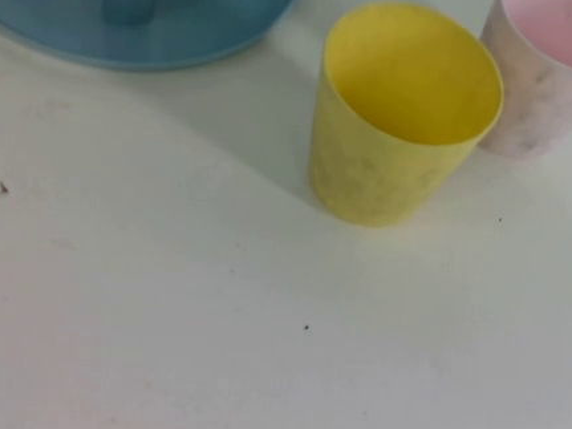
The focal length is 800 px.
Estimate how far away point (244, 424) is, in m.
0.32
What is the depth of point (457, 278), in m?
0.38
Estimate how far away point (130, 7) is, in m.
0.39
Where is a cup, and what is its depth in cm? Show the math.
Position in the image: (412, 94)
Edges: (390, 223), (424, 7)
Span in the image = sqrt((424 - 390)^2 + (223 - 7)^2) = 219 px
True span ≈ 9.9 cm
Depth = focal length * true span / span in the image = 800 * 9.9 / 219 = 36.2 cm
